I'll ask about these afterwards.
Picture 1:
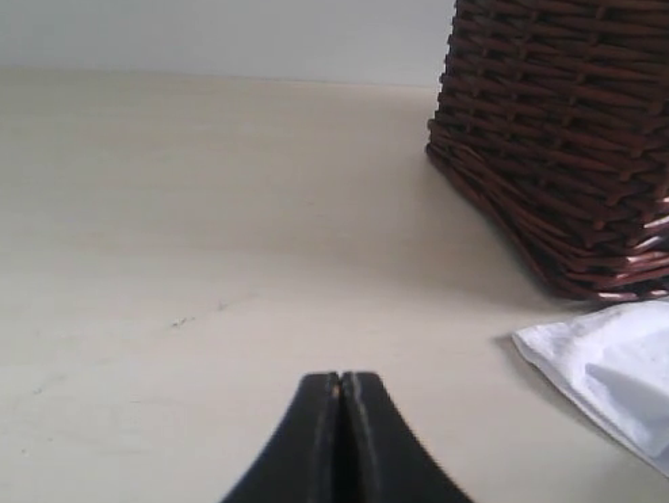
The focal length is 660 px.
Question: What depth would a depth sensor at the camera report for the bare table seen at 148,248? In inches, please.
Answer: 16.6 inches.

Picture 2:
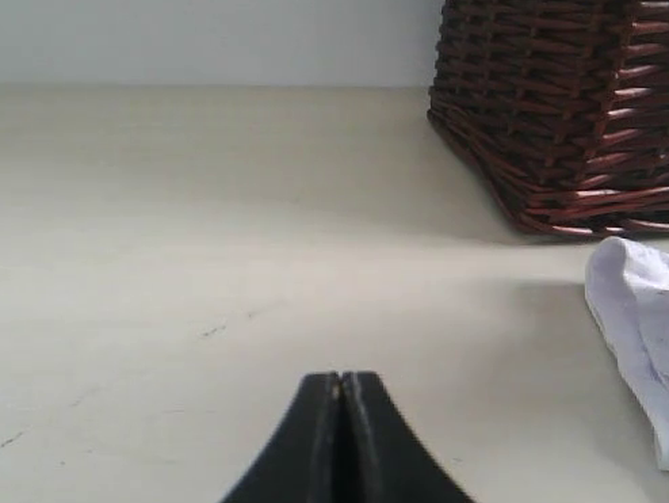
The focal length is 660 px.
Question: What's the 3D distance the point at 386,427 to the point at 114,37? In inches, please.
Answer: 23.3 inches.

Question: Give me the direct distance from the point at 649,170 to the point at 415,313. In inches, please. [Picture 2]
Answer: 7.1 inches.

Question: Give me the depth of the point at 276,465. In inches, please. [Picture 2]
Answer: 3.3 inches.

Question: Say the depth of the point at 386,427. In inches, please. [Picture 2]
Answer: 3.7 inches.

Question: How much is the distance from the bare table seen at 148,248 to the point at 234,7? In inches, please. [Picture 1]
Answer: 11.4 inches.

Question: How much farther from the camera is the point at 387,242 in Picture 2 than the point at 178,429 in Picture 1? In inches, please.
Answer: 5.2 inches.

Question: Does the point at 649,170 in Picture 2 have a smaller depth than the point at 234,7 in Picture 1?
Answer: Yes.

